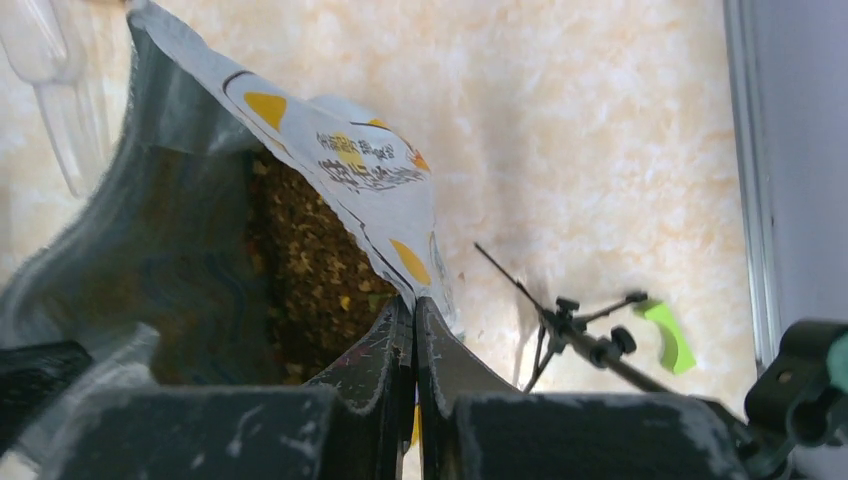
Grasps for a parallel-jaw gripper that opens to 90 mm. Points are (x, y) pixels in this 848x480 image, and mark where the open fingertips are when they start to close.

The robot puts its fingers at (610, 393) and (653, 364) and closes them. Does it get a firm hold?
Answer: Yes

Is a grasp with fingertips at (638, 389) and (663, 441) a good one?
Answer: No

